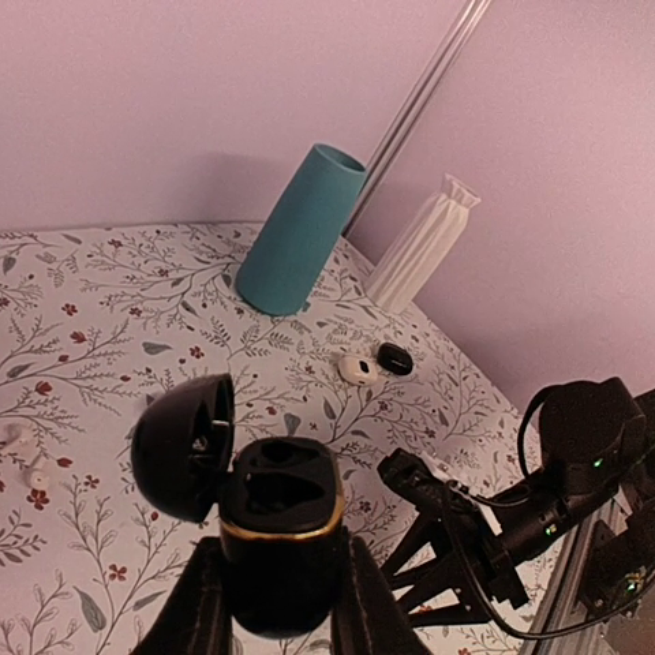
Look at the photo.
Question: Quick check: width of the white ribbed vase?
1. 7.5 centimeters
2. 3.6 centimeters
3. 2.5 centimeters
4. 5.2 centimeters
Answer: 1

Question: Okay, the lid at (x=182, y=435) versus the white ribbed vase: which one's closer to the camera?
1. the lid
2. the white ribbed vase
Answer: 1

